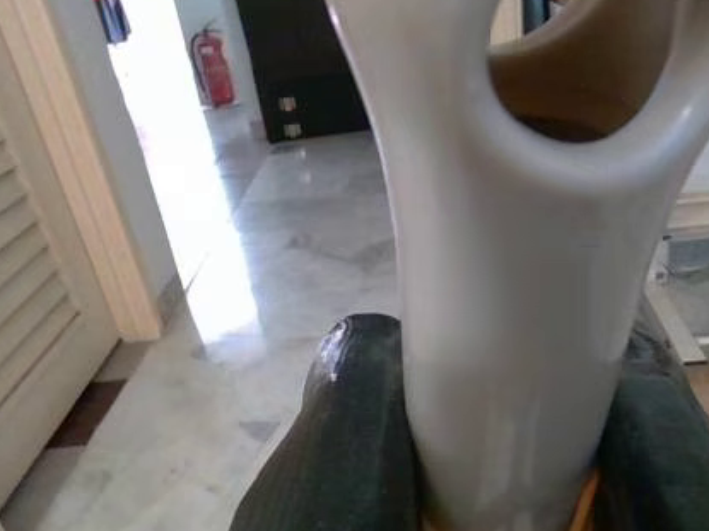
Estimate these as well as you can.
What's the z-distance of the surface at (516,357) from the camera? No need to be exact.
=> Estimated at 2 inches.
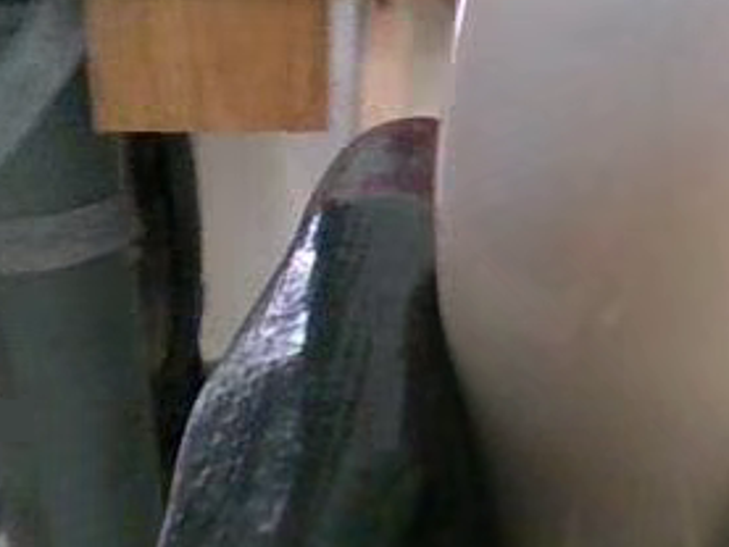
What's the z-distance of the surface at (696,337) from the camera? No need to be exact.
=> Estimated at 2 inches.
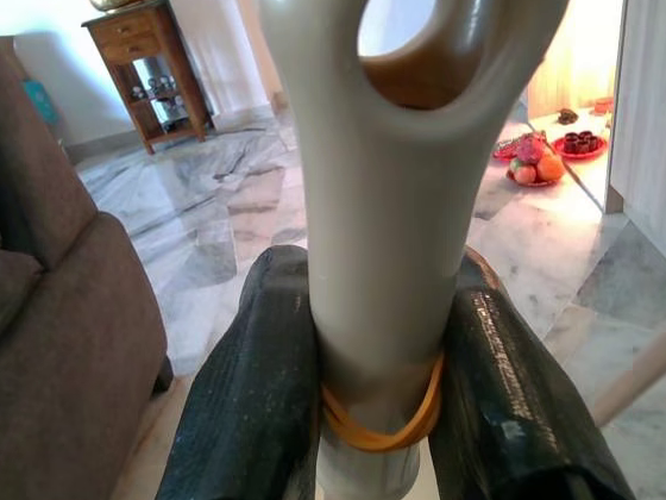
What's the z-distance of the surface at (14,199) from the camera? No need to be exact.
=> Estimated at 32 inches.
